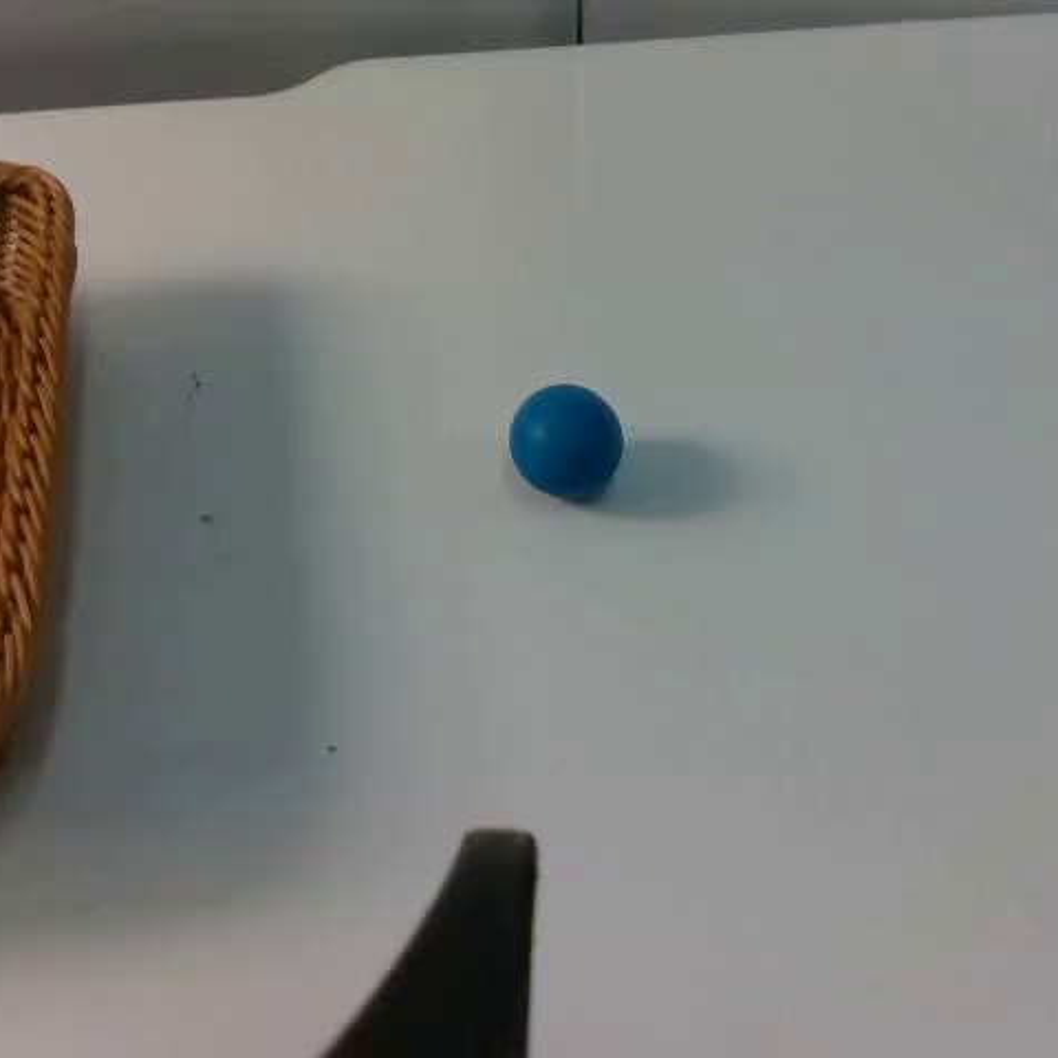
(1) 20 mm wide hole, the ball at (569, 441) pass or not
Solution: No.
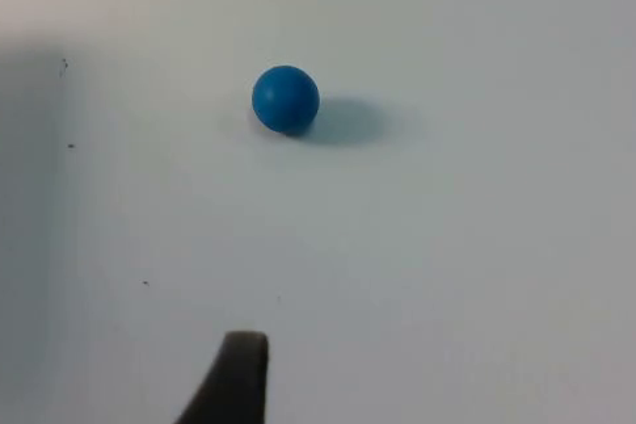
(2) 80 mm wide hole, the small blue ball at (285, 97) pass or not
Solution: Yes.
